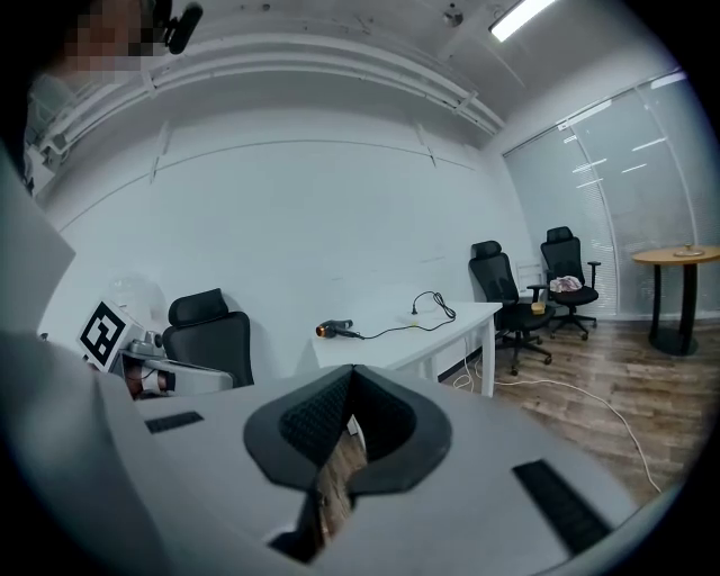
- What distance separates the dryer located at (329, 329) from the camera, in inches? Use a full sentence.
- The dryer located at (329, 329) sits 33.6 inches from the camera.
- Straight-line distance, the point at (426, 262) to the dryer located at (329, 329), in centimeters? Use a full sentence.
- The distance of the point at (426, 262) from the dryer located at (329, 329) is about 94.3 centimeters.
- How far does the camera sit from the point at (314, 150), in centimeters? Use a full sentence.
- Looking through the camera, the point at (314, 150) is about 105.9 centimeters away.
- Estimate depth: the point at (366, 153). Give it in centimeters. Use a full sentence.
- From the viewpoint of this photo, the point at (366, 153) is 120.8 centimeters away.
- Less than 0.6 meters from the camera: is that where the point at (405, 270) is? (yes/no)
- No.
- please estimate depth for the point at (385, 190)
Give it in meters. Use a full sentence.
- The range from the camera to the point at (385, 190) is 1.238 meters.
